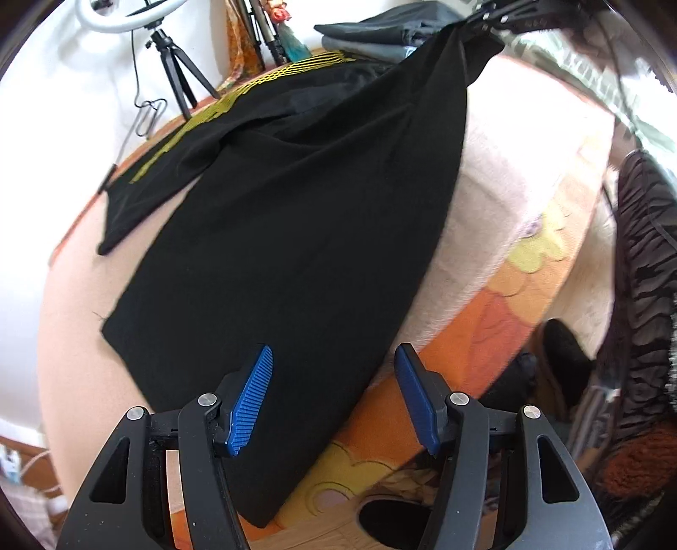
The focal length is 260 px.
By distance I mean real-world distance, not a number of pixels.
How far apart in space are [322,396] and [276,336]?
3.9 cm

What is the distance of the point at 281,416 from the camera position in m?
0.112

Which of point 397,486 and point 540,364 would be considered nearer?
point 397,486

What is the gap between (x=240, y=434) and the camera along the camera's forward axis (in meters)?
0.066

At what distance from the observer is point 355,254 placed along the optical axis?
0.141 metres

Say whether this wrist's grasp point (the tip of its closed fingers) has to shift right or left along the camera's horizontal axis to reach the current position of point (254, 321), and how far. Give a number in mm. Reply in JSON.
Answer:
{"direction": "left", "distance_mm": 43}

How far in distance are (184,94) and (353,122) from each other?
1.258 ft

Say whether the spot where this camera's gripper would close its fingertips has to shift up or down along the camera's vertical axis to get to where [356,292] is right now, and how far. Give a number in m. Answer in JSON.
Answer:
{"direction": "up", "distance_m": 0.028}

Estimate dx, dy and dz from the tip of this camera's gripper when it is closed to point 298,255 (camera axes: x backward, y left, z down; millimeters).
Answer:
(-19, 20, -49)

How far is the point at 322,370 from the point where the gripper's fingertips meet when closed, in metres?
0.015

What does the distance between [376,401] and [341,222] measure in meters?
0.101

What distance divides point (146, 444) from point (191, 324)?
11.0cm

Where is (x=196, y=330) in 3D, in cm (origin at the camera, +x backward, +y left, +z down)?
(-14.5, 8.6, 3.2)

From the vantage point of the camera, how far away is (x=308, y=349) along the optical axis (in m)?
0.124

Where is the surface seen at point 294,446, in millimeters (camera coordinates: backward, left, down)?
(-104, 19, 79)

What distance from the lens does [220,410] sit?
0.068m

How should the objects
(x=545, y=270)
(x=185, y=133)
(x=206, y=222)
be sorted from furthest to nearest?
(x=185, y=133)
(x=206, y=222)
(x=545, y=270)

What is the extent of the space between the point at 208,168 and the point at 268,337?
180mm

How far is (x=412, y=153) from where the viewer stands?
0.161 meters

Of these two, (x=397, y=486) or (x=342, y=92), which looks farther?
(x=342, y=92)

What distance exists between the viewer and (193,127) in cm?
30.1

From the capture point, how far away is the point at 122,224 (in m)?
0.222

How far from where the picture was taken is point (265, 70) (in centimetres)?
39.5

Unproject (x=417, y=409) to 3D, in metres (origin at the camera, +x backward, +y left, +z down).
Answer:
(-0.077, -0.028, 0.044)

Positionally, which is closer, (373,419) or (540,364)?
(373,419)

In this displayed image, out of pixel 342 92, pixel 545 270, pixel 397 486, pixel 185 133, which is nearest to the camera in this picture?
pixel 397 486

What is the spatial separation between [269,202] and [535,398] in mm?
486
